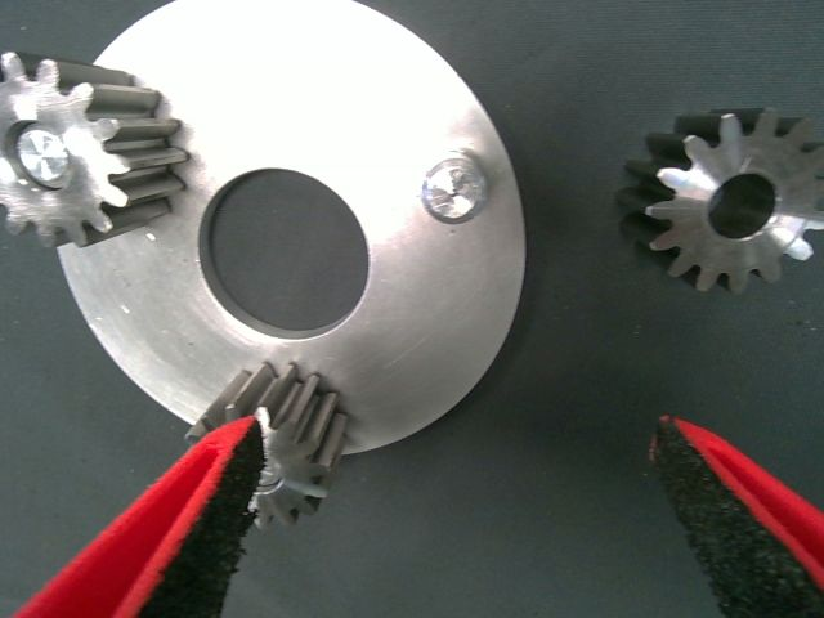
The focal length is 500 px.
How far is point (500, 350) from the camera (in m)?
0.152
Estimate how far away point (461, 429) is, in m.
0.164
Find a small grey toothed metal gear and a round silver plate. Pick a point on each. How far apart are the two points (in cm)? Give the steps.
Small grey toothed metal gear: pixel (86, 155), depth ≈ 10.5 cm
Round silver plate: pixel (318, 89), depth ≈ 12.2 cm
Difference in the image plane ≈ 5.1 cm
Depth difference = 12.2 − 10.5 = 1.7 cm
Straight-line distance = √(difference in the image plane² + depth difference²) = √(5.1² + 1.7²) = 5.4 cm
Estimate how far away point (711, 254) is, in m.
0.115
